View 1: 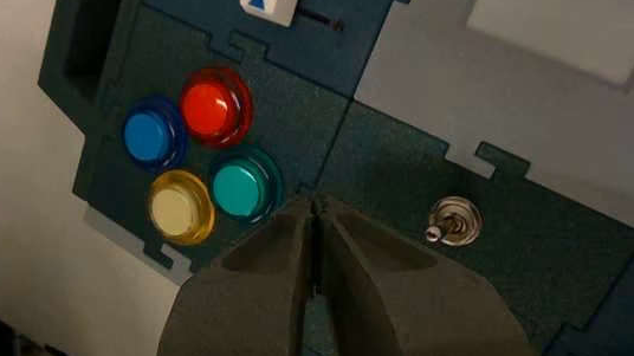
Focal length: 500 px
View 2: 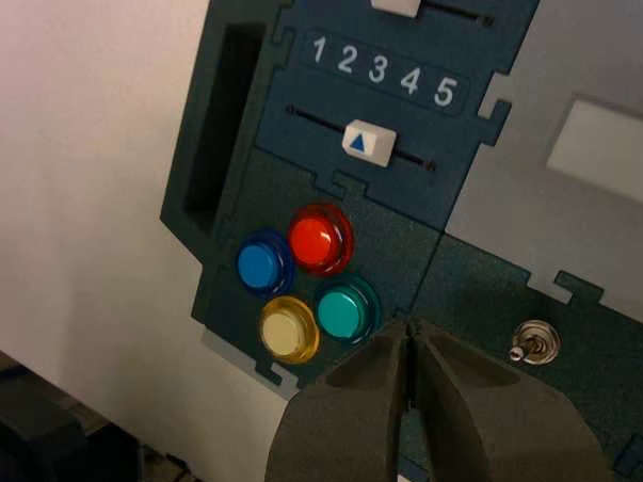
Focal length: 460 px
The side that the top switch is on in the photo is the right.
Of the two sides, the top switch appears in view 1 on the right.
